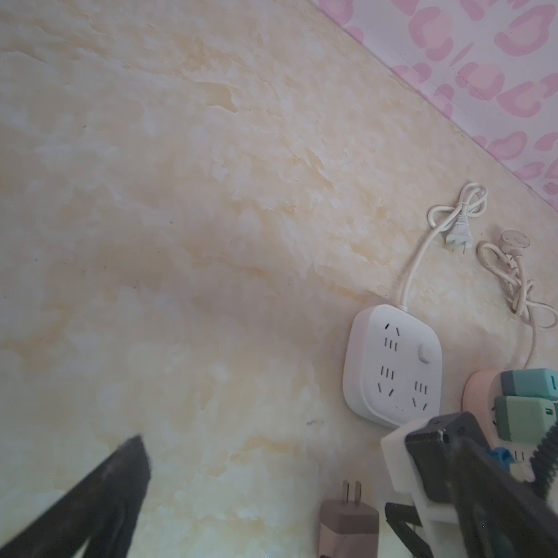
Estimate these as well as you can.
Question: With depth measured from the camera, does `depth(the plug) > depth(the pale pink socket block @ (480, 391))` hold?
Answer: no

Question: Which direction, right or left, would a camera pan that heads away from the pale pink socket block @ (480, 391)?
Answer: left

Question: If the photo were rotated 180 degrees, which side of the pale pink socket block @ (480, 391) would the plug be on, left or right?
Answer: right

Question: Suppose a depth-based mist overlay is applied to the picture. Which of the plug or the pale pink socket block @ (480, 391) would be hidden more by the mist?
Answer: the pale pink socket block

